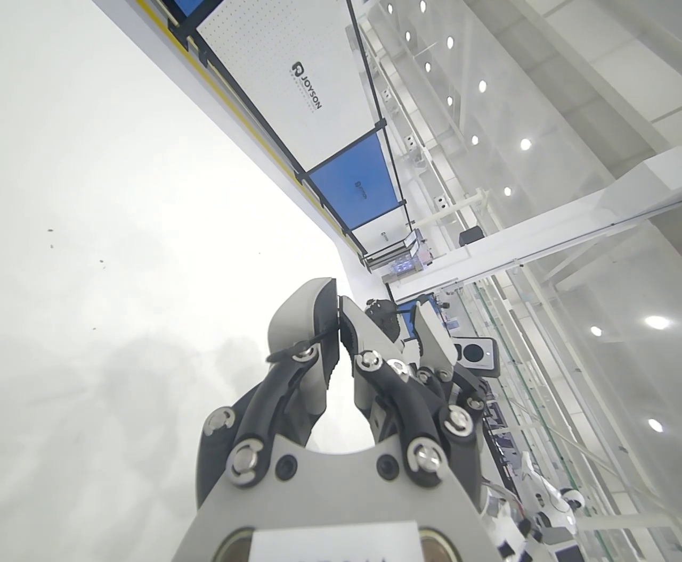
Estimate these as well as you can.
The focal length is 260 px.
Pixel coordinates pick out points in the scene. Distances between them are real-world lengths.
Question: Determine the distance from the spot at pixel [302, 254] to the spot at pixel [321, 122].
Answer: That's roughly 2.12 metres.

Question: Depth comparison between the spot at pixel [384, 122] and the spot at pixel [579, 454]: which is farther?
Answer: The spot at pixel [579, 454].

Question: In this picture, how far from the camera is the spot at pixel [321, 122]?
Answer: I'd estimate 2.07 metres.

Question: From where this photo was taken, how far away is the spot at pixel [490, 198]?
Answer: Close to 4.88 metres.

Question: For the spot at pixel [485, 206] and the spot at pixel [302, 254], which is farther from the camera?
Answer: It's the spot at pixel [485, 206].

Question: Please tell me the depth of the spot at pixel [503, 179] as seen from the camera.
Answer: I'd estimate 4.44 metres.

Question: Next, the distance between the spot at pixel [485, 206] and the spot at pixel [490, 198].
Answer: About 0.26 metres apart.

